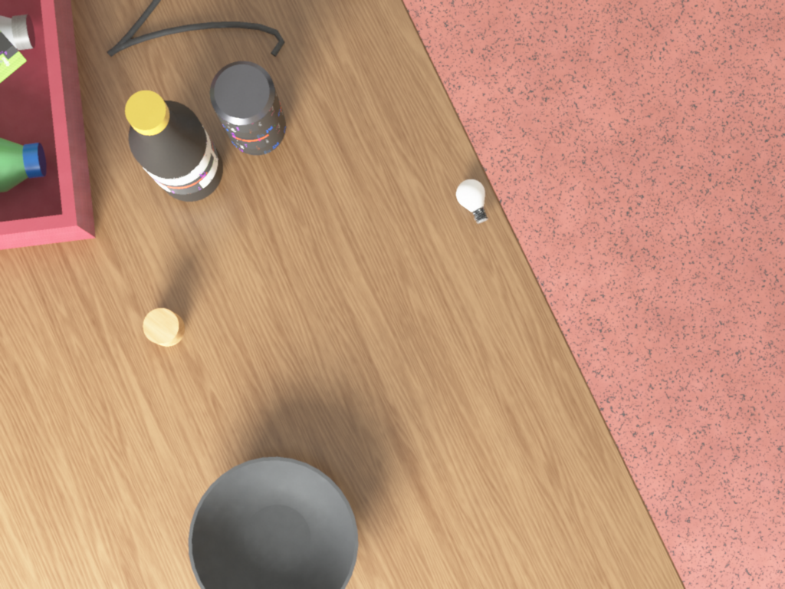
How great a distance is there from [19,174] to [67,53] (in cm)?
11.5

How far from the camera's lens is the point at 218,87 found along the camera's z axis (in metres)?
1.114

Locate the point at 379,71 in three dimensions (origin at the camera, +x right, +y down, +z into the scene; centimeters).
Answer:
(-1.2, -20.3, 125.3)

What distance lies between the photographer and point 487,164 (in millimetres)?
1903

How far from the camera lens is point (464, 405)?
1.224 metres

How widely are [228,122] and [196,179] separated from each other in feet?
0.223

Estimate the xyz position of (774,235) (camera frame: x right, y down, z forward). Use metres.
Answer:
(0.526, -0.082, 1.895)

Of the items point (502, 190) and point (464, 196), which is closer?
point (464, 196)

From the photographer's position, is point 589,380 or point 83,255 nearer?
point 83,255

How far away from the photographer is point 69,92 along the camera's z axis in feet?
3.936

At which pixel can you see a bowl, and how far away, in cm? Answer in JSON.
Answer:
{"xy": [273, 529], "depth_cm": 120.8}

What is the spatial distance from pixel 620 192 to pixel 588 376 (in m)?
0.258

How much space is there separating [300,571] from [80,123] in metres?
0.444

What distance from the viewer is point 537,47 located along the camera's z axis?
6.296ft

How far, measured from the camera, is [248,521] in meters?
1.209

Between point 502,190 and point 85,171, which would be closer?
point 85,171

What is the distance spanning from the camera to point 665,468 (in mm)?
1863

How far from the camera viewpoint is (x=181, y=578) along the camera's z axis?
120.8 cm
